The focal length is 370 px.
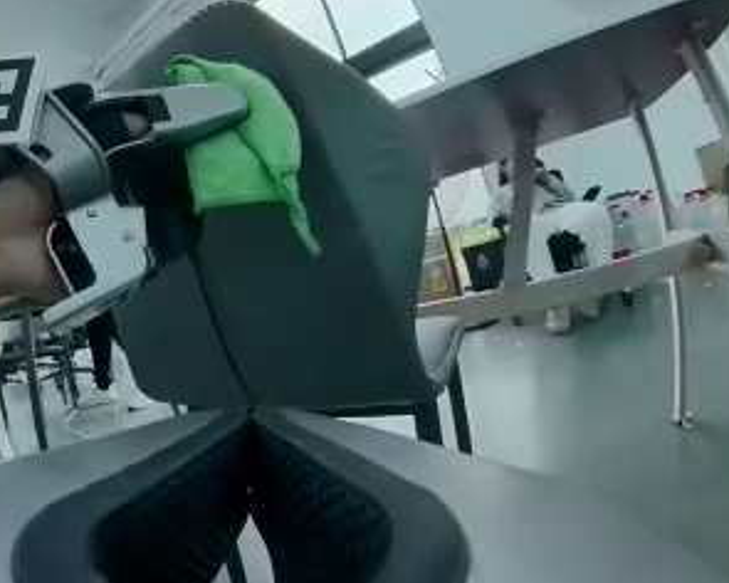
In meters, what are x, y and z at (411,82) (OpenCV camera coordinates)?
(0.583, -2.111, 3.595)

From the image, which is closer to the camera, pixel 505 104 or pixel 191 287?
pixel 191 287

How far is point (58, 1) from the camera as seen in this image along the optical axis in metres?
3.451

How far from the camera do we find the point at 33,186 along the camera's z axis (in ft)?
0.424

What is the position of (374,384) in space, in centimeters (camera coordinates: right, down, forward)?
(1.0, 8.3, 34.7)

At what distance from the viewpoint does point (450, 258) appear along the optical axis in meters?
2.969

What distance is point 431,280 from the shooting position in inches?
115.57

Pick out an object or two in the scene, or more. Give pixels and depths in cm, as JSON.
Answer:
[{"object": "chair", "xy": [347, 263], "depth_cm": 31.6}, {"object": "cloth", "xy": [243, 151], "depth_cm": 21.4}]

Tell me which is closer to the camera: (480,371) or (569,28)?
(480,371)

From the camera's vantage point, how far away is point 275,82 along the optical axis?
11.11 inches

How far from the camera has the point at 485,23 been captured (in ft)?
9.841

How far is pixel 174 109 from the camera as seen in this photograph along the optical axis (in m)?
0.174

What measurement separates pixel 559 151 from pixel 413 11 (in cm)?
208.9

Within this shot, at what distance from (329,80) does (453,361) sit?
34.2 cm

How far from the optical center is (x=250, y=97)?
22.3cm

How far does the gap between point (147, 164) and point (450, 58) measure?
3815mm

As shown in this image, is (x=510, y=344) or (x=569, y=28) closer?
(x=510, y=344)

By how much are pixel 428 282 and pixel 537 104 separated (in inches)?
94.54
